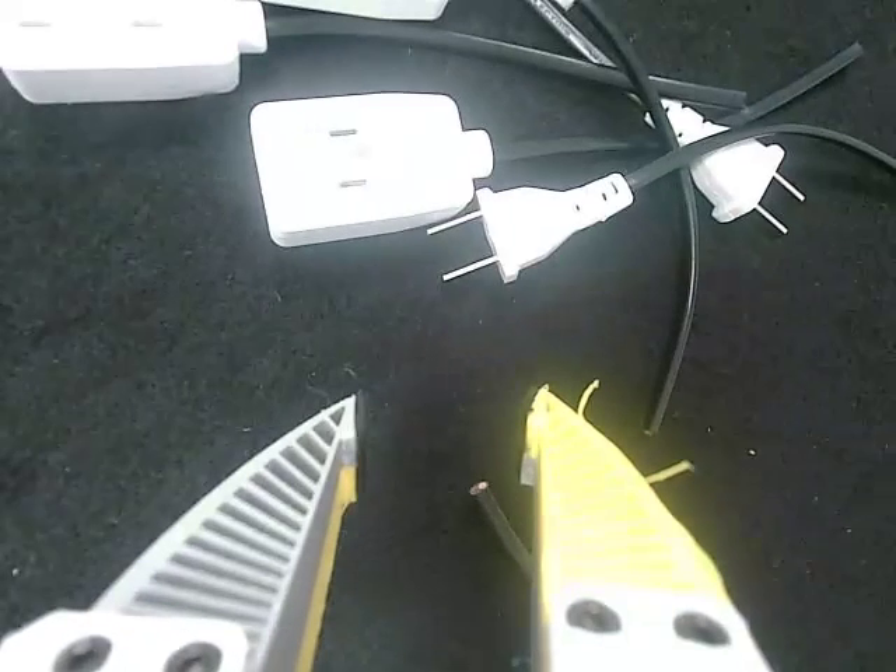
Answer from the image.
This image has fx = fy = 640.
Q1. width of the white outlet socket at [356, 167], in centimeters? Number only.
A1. 3.2

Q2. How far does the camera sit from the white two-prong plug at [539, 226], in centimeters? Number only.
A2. 16.0

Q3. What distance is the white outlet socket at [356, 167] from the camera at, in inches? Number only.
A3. 5.8

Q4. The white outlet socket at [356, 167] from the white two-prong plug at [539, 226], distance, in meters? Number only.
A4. 0.048

